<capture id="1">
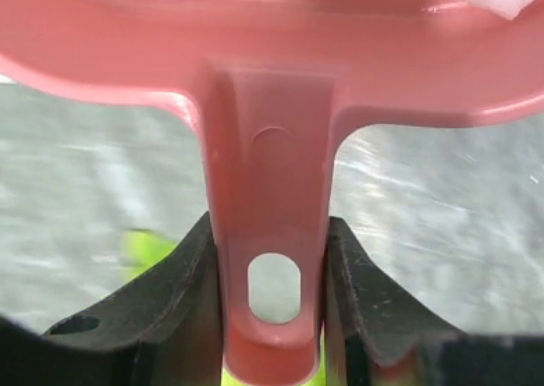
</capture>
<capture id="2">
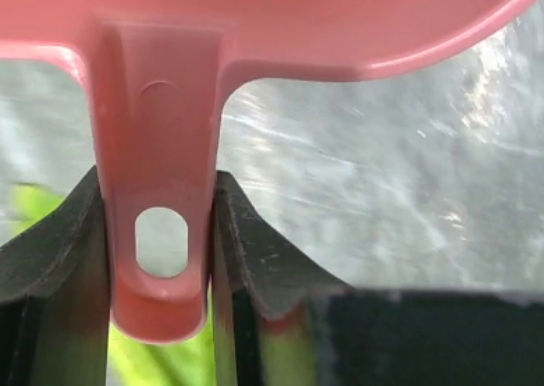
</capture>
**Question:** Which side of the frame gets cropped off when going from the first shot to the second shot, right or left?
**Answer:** Left.

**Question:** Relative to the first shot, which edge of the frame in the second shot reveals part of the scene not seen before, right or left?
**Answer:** Right.

